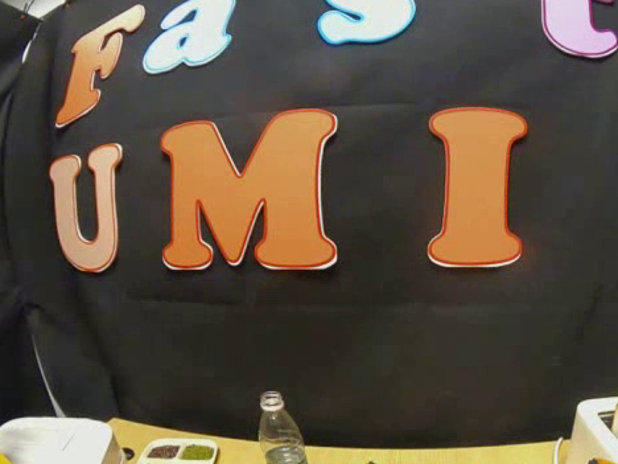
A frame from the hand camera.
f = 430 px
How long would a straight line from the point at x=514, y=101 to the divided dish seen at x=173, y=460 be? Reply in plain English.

Roughly 97.8 centimeters.

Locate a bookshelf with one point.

I can't find the bookshelf in this picture.

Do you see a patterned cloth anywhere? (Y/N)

N.

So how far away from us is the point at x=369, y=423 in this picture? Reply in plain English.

Depth: 72.5 centimeters.

